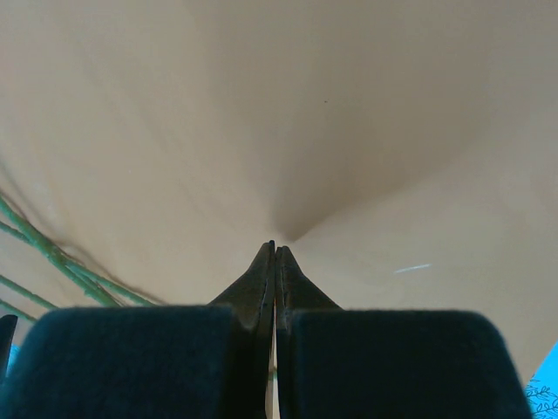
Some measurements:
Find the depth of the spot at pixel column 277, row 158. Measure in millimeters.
141
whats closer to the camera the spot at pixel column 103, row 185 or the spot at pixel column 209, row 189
spot at pixel column 209, row 189
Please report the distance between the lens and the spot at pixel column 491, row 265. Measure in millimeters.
128
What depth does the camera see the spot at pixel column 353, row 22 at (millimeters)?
104
